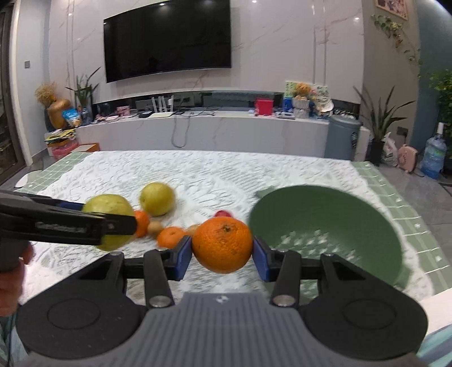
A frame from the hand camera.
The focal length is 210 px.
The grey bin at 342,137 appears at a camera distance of 1268 mm.
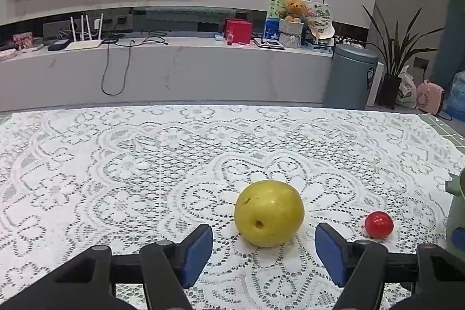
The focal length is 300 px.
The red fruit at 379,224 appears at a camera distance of 284 mm.
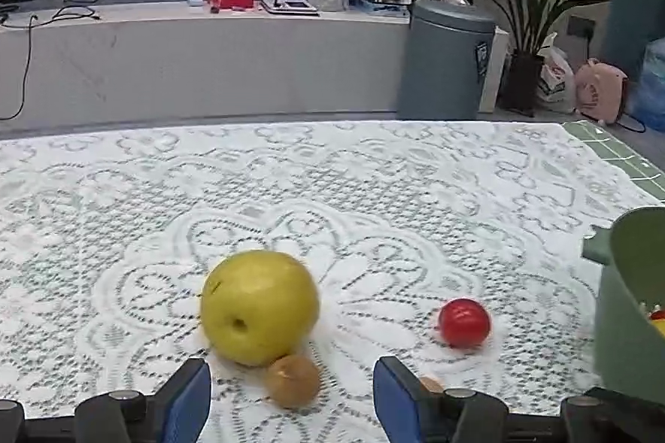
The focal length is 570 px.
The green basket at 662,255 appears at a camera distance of 334 mm.
